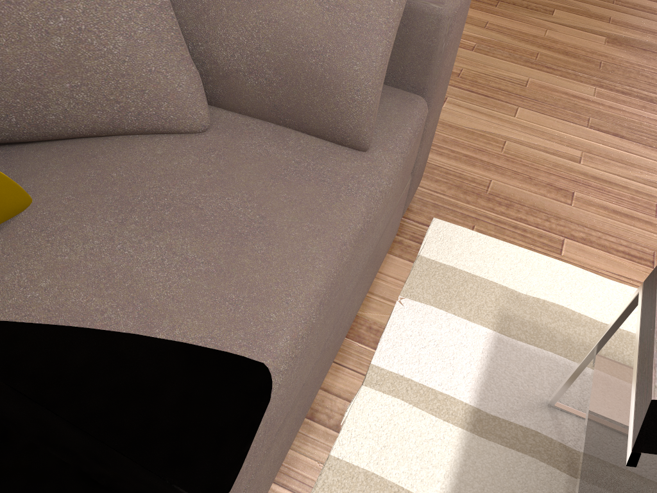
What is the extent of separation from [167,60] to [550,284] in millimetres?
1271

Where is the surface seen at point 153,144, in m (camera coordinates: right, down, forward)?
(-0.35, -0.20, 1.13)

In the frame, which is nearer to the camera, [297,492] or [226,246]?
[226,246]

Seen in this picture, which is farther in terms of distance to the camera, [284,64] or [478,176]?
[478,176]

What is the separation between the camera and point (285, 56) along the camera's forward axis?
3.67ft

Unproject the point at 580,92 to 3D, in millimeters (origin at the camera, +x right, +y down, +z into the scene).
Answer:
(1105, -674, 2496)

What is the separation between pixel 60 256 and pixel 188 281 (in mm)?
219

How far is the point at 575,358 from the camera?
5.12 ft

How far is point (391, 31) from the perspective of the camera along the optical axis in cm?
111

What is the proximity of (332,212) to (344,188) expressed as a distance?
0.24 ft

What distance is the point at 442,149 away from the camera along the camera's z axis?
2142 millimetres

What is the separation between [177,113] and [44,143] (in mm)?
266

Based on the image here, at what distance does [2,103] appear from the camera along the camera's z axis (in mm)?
989

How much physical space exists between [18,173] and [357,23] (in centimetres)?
70

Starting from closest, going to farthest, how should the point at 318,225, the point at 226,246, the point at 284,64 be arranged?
1. the point at 226,246
2. the point at 318,225
3. the point at 284,64

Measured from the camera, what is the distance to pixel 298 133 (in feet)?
3.98

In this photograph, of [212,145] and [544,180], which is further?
[544,180]

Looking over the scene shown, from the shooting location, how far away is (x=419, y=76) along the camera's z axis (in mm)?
1392

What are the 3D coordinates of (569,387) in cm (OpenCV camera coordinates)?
(58, 34, 138)

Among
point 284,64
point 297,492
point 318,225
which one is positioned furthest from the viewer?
point 297,492

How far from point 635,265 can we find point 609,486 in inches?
38.3

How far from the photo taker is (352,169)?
117cm

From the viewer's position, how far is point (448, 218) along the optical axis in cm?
190
